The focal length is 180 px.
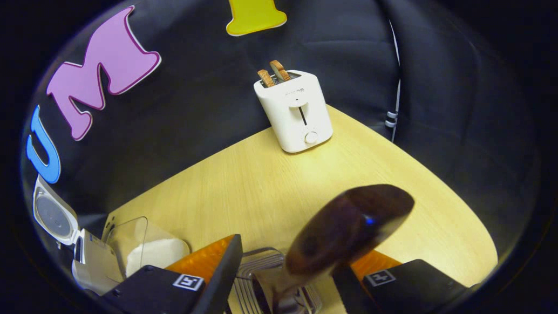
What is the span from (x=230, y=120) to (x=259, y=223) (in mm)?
332

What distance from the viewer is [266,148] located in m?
0.45

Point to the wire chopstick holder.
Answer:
[243, 302]

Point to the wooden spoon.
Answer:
[346,227]

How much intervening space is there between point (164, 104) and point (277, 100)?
28.7 centimetres

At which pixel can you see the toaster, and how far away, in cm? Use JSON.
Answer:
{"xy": [295, 110], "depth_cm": 30.7}

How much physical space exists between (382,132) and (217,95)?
22.31 inches

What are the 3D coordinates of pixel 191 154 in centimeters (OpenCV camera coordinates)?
(-26.9, -1.3, 49.0)

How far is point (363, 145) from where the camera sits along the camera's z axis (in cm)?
32.7

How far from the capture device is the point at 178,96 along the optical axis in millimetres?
352

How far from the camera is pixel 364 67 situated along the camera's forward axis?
406 millimetres

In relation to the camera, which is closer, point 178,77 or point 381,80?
point 178,77

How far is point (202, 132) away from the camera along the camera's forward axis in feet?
1.50

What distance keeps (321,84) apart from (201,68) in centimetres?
33.4

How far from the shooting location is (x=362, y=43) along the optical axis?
35.1 cm

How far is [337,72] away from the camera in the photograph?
1.415 ft

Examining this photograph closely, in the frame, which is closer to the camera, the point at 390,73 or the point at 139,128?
the point at 139,128

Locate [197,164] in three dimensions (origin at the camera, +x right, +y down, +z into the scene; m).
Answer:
(-0.261, 0.026, 0.512)

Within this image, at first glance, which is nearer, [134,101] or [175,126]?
[134,101]

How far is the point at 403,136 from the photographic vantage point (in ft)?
1.58
